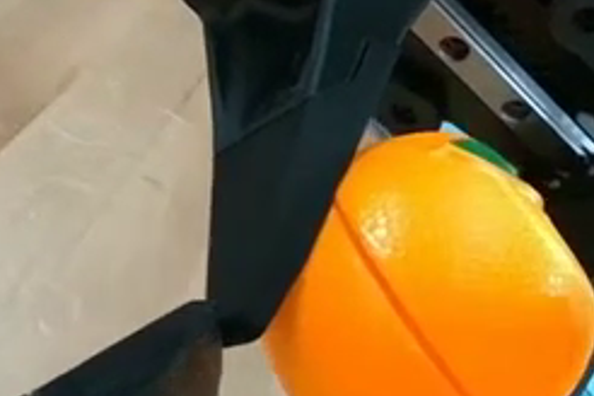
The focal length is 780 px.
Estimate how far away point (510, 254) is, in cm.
11.2
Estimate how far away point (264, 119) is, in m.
0.13
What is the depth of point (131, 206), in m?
0.34
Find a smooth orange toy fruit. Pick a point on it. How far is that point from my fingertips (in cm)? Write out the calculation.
Where the fingertips would meet: at (413, 335), depth ≈ 11.0 cm
Smooth orange toy fruit: at (433, 332), depth ≈ 11.1 cm
Forward = object depth - fingertip depth = 11.1 - 11.0 = 0.1 cm
Right of the fingertips ≈ 0.3 cm
Down from the fingertips ≈ 0.0 cm
Straight-line distance = √(forward² + right² + down²) = √(0.1² + 0.3² + 0.0²) = 0.3 cm
